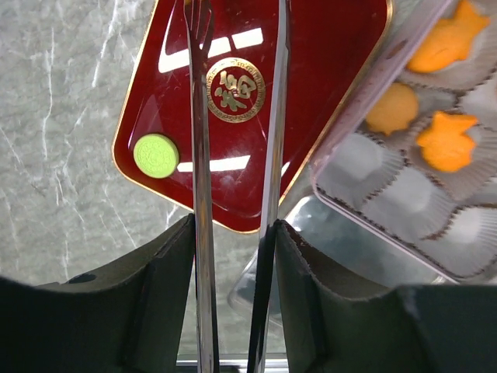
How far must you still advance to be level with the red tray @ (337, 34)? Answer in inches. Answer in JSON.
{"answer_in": 6.6}

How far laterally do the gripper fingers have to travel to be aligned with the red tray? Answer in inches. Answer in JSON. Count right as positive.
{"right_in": 3.0}

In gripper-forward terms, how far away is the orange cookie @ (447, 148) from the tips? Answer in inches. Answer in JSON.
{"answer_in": 3.8}

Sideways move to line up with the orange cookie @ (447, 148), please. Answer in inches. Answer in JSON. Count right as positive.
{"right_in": 6.4}

